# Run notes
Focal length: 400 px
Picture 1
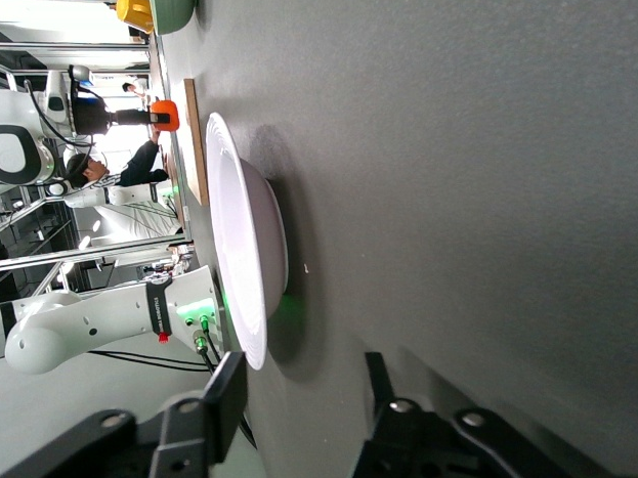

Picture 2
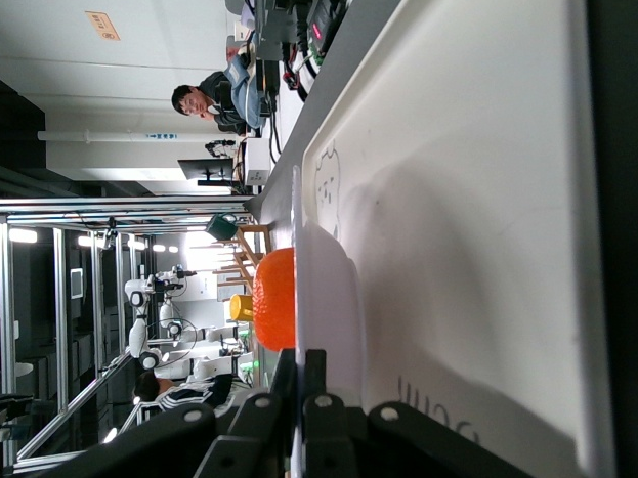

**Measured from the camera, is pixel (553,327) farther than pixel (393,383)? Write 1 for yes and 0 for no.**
0

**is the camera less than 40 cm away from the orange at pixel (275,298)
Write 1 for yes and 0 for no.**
1

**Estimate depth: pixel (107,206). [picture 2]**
143.8 cm

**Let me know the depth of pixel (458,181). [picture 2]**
15.3 cm

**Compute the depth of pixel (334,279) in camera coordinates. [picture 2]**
18.6 cm

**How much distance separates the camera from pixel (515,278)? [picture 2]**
12.3 cm

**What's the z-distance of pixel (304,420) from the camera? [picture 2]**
11.0 cm

